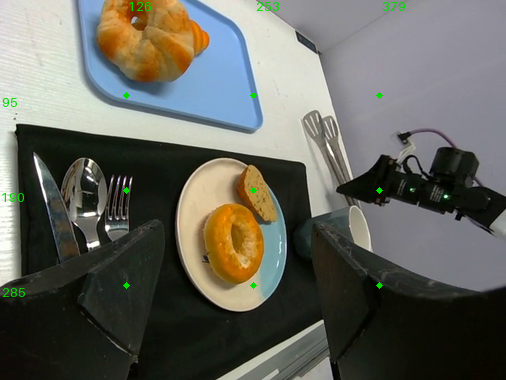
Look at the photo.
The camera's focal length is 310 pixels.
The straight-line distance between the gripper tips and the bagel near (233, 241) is twenty-five centimetres.
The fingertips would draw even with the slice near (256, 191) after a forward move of twenty centimetres.
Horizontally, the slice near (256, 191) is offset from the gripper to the right.
